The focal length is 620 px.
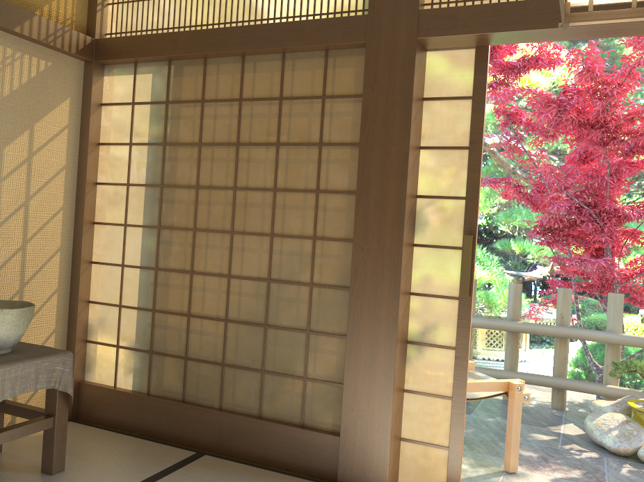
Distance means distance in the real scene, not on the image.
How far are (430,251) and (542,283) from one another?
6.14m

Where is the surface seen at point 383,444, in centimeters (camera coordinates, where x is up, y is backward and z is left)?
(-99, -301, -30)

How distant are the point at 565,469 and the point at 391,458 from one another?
145 cm

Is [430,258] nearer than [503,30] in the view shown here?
No

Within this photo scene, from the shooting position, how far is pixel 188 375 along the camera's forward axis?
3.58m

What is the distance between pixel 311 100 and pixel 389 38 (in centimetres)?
53

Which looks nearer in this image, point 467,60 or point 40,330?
point 467,60

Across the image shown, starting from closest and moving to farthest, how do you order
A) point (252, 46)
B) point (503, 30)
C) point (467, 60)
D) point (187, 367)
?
point (503, 30), point (467, 60), point (252, 46), point (187, 367)

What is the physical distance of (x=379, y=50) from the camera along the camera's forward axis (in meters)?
3.05

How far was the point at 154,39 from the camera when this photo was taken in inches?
142

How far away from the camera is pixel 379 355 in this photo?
3.02 m

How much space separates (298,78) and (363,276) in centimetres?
114

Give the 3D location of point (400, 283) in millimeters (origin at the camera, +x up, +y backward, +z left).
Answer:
(-207, -2992, -382)

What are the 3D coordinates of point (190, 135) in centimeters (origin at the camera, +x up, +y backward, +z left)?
(62, -360, 77)

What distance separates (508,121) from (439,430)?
4031mm

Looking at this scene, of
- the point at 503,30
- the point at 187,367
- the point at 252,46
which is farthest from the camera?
the point at 187,367

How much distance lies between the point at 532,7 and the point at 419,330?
1.62 metres

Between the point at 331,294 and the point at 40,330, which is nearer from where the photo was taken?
the point at 331,294

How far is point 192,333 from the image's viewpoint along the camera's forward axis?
3572mm

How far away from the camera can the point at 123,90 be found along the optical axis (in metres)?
3.80

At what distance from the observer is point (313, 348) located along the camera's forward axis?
10.7ft

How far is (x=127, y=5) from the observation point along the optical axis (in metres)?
3.79

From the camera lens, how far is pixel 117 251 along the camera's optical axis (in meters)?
3.80
